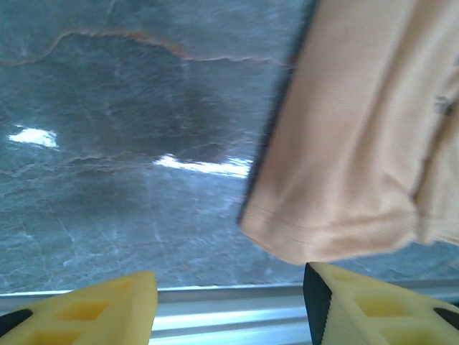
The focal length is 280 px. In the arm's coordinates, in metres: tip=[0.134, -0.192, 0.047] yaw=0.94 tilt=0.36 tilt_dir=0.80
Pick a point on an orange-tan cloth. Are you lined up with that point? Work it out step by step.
Orange-tan cloth: at (357, 179)
Where the gripper would land: (198, 209)
Error right in the image ≈ 0.072 m
Error up in the image ≈ 0.009 m
Image right, in the arm's axes = (cos(yaw), sin(yaw)) = (cos(0.94), sin(0.94)) = (0.590, 0.808)
Image up, in the arm's axes = (-sin(yaw), cos(yaw)) = (-0.808, 0.590)
Move = error right × image right + error up × image up = 0.072 × (0.590, 0.808) + 0.009 × (-0.808, 0.590) = (0.035, 0.063) m
Target = tip + move = (0.134, -0.192) + (0.035, 0.063) = (0.169, -0.129) m
Distance to move = √(0.035² + 0.063²) = 0.072 m
Lined up (within 0.02 m)? 0.072 ≥ 0.02, so no
